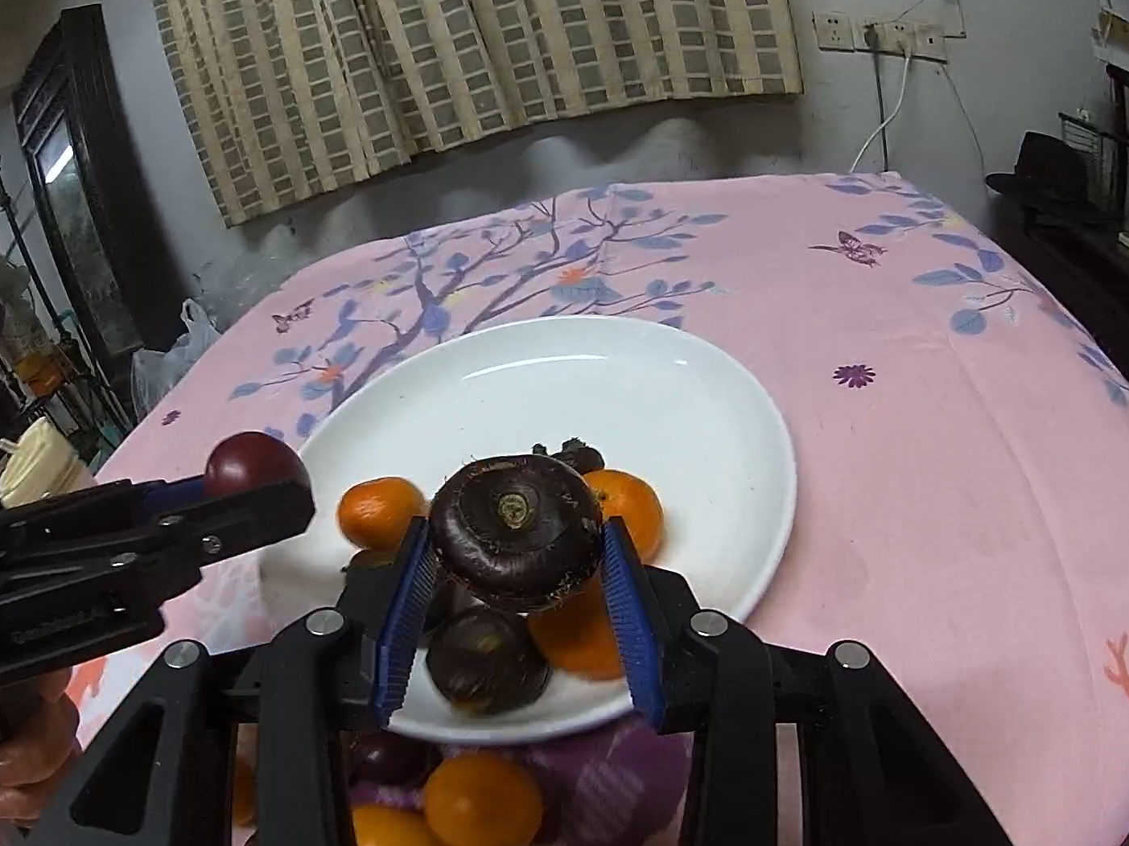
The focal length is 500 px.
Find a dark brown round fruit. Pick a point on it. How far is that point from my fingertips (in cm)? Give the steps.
Where the fingertips would meet: pixel (523, 541), depth ~ 12.9 cm
Dark brown round fruit: pixel (517, 533), depth ~ 11.2 cm
Forward = object depth - fingertip depth = 11.2 - 12.9 = -1.7 cm
Right of the fingertips ~ -0.1 cm
Down from the fingertips ~ -0.7 cm
Total distance = sqrt(forward**2 + right**2 + down**2) = sqrt((-1.7)**2 + (-0.1)**2 + (-0.7)**2) = 1.8 cm
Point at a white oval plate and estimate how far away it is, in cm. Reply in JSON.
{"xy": [669, 410], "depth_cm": 25.2}
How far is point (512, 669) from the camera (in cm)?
14.5
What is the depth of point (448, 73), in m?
0.771
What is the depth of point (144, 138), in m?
1.068
